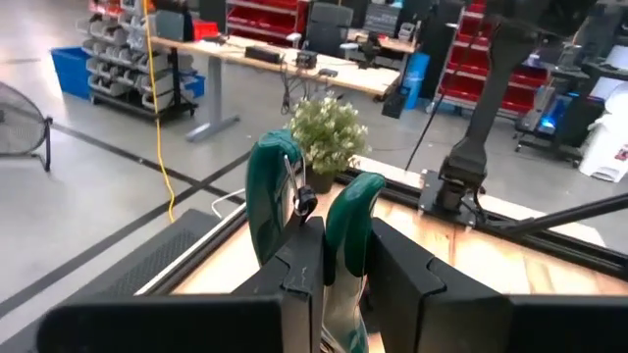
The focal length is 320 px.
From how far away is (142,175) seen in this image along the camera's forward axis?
86.86 inches

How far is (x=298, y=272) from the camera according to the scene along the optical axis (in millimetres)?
68

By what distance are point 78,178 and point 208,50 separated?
1.224 m

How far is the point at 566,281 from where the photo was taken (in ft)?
1.967

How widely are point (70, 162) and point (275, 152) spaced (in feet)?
9.010

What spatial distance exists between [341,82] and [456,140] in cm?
211.6

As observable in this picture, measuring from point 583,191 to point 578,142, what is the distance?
2.535 feet

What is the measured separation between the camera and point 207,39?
243.3cm

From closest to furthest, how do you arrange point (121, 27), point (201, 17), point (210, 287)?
point (210, 287) → point (121, 27) → point (201, 17)

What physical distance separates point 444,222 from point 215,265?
1.635ft

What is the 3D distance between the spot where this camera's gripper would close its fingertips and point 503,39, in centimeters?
62.1

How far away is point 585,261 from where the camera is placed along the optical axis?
0.644 m

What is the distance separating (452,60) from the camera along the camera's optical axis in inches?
157.15

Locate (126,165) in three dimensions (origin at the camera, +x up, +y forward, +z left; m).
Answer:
(0.102, 2.284, 1.379)

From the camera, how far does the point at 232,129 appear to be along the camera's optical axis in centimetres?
305.1

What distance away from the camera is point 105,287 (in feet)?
2.115

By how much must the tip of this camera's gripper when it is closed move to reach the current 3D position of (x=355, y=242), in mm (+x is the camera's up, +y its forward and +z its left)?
(1, -20, -1)

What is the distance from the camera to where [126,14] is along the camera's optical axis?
2.508 metres

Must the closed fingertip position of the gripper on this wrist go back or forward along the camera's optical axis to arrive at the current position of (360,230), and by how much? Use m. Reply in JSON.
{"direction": "back", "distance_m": 0.021}

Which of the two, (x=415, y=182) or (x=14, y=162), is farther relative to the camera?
(x=14, y=162)

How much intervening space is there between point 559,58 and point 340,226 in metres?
4.544

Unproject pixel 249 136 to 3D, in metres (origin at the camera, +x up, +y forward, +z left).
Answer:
(0.399, 2.982, 0.627)

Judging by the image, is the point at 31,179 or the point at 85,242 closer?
the point at 85,242

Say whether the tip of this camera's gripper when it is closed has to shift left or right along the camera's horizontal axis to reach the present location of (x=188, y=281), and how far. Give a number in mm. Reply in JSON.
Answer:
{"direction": "left", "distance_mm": 208}

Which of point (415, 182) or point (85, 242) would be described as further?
point (85, 242)

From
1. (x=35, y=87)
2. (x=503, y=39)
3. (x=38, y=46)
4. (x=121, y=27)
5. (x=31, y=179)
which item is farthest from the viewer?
(x=38, y=46)

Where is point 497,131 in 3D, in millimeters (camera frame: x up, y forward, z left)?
(602, 4001, -2300)
